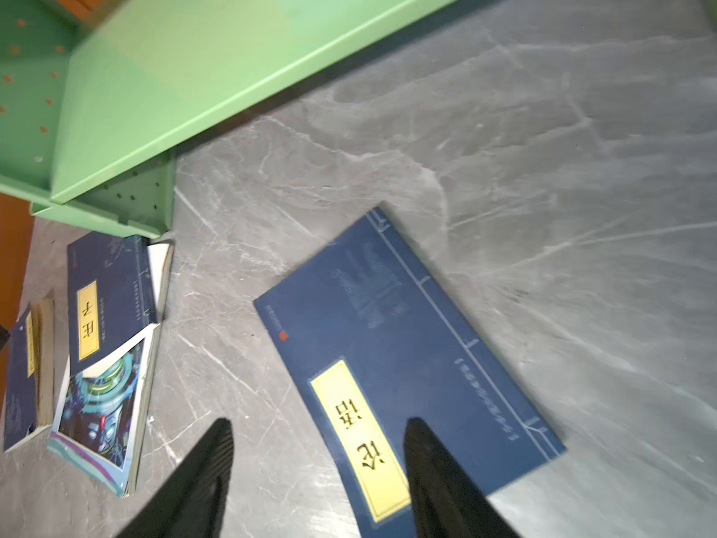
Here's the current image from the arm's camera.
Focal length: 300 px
Q1. What horizontal direction, left or right, takes the cover near 20,393 to the navy book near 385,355 in this picture?
A1. Right

Q2. Compared to the navy book, is the yellow label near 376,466 down or up on screen?
A2. Down

Q3. Quick one: is the navy book closer to the lens than the cover near 20,393, or farther?
A3. Closer

Q4. The cover near 20,393 is where the yellow label has to end up. Which way does it move, left or right?
A4. Left

Q5. Is the yellow label narrower than a width of 48mm? Return a boolean.
A5. True

Q6. With respect to the camera, is the yellow label moved farther or closer when it's brought to the cover near 20,393?
A6. Farther

